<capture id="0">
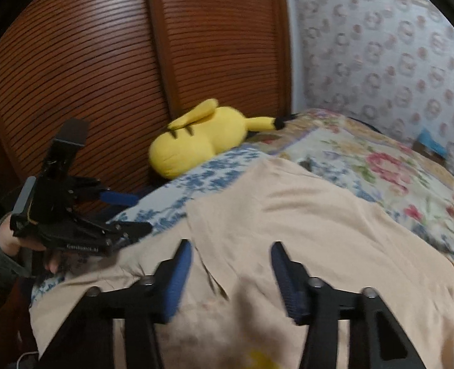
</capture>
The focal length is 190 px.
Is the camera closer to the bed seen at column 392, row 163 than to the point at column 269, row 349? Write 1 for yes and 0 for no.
0
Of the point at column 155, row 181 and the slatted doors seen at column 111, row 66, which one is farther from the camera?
The point at column 155, row 181.
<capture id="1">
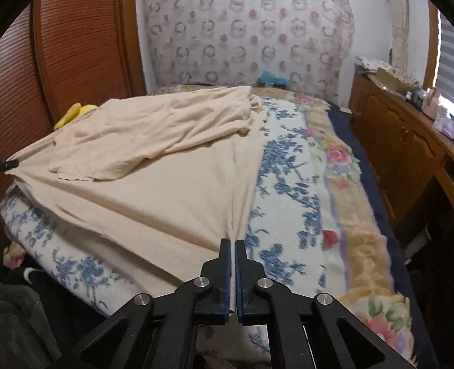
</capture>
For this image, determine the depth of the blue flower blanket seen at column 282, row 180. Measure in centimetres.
Around 21.8 centimetres.
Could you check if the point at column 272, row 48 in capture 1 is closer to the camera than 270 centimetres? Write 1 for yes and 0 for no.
1
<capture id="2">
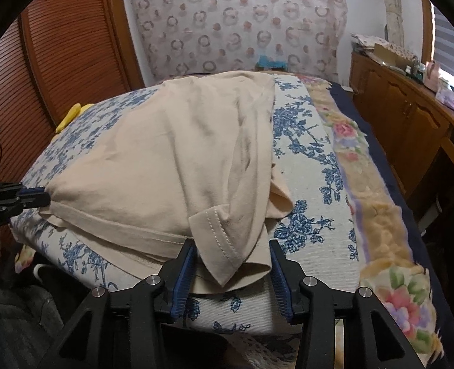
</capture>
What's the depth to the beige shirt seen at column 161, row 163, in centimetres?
Around 17.1 centimetres.
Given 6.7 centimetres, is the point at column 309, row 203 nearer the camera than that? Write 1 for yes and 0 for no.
0
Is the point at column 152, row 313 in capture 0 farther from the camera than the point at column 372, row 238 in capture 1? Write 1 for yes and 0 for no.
0
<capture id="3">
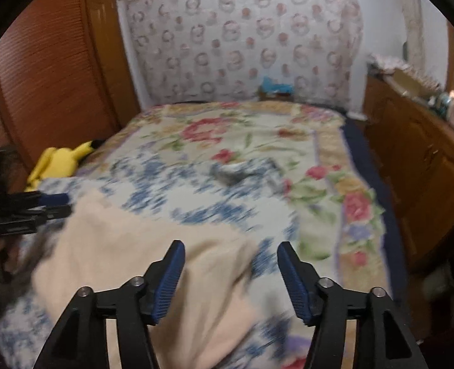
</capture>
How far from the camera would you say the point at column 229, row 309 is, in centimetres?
Around 12.0 centimetres.
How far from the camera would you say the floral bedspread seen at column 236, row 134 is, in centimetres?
Around 91.2 centimetres.
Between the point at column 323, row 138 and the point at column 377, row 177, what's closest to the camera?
The point at column 377, row 177.
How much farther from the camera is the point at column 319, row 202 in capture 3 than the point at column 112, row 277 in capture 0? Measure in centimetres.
38.0 centimetres.
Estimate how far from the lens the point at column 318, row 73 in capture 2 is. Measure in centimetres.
Around 164.1 centimetres.
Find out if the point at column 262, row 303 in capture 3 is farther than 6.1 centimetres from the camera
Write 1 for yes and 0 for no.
1
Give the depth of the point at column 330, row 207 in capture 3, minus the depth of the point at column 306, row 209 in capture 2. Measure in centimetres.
38.8 centimetres.
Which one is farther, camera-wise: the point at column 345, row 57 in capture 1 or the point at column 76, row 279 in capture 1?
The point at column 345, row 57 in capture 1.
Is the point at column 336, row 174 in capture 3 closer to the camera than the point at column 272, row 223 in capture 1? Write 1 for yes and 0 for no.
0
